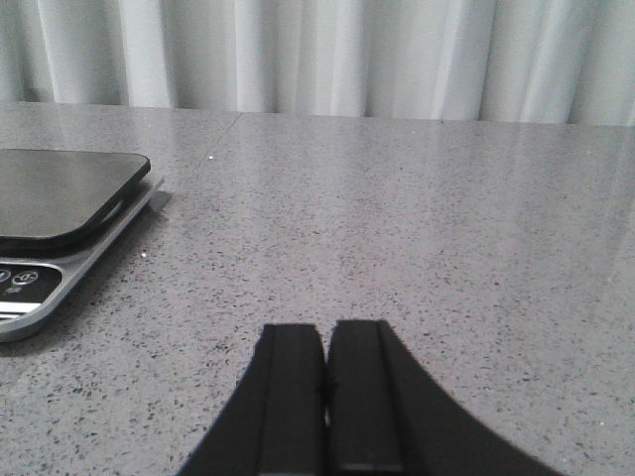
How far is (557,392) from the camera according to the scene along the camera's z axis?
0.221 meters

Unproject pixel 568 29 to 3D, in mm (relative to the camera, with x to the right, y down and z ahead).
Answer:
(318, -248, 618)

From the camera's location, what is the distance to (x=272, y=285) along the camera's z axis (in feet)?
0.955

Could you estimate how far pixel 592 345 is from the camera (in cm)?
25.0

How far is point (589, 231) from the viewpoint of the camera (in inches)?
14.48

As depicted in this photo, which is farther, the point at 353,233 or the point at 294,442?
the point at 353,233

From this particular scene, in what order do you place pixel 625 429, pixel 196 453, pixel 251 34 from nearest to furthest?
pixel 196 453 < pixel 625 429 < pixel 251 34

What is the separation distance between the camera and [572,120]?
68.4cm

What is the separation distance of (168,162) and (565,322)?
370mm

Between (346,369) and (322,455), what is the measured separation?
2.1cm

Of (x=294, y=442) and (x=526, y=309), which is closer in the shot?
(x=294, y=442)

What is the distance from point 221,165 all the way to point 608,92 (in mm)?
534

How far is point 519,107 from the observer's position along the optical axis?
675 mm

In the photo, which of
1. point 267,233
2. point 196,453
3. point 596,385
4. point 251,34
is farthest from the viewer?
point 251,34

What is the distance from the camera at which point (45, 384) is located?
0.710ft

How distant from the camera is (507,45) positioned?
0.650m

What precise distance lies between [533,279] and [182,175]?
30.7 cm

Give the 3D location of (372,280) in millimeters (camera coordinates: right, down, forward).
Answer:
(36, 33, 299)

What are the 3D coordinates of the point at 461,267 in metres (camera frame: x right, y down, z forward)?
(0.095, 0.026, 0.316)

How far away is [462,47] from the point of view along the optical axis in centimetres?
63.5

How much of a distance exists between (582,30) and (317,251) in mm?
520

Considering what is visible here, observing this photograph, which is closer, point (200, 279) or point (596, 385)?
point (596, 385)

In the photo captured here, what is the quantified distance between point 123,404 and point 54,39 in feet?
2.008
